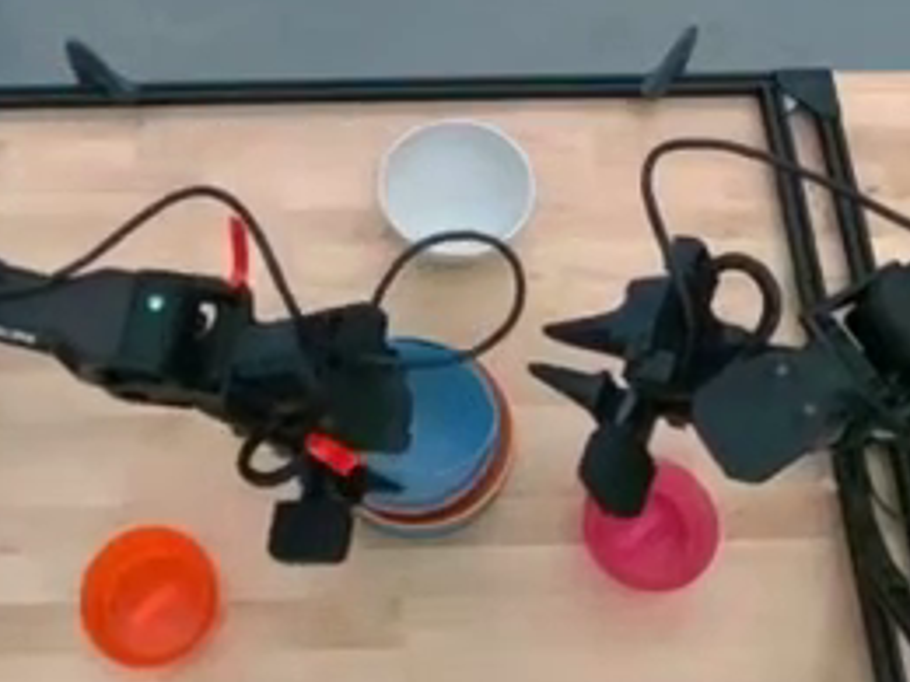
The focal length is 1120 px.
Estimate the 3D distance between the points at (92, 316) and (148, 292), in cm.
3.6
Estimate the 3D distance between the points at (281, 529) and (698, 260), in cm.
32.8
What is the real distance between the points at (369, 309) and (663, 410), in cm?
22.4
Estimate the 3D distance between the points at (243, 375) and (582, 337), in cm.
23.3
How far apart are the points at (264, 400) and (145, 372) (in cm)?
7.5
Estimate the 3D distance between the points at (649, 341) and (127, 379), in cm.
30.3
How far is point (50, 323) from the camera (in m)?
0.659
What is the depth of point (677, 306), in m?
0.647
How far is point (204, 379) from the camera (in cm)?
67.0
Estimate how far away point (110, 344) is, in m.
0.657
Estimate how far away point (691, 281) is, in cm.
71.0
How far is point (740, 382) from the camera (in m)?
0.578
